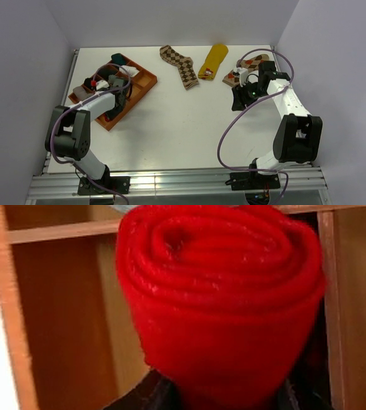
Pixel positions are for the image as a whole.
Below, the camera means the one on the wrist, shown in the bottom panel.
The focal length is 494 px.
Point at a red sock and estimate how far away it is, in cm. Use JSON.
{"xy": [219, 298], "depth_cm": 10.0}
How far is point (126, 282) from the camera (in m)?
0.103
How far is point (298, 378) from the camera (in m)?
0.124
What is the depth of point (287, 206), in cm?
11.3
